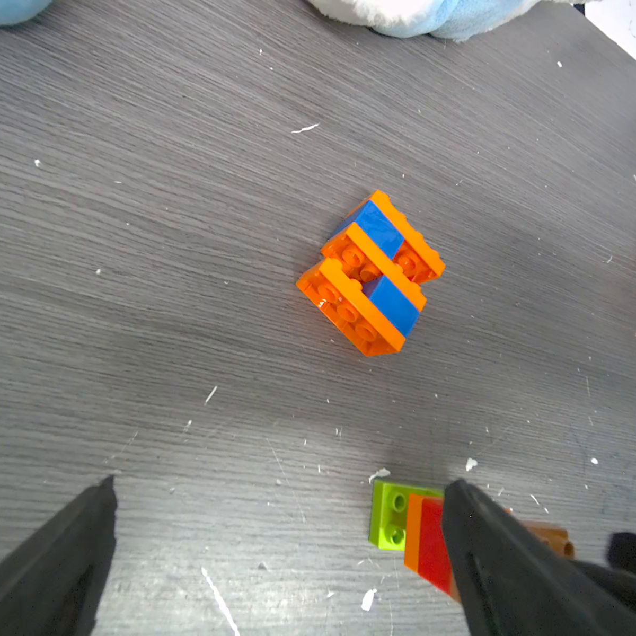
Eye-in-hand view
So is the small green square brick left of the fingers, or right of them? right
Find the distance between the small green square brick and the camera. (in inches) 7.9 inches
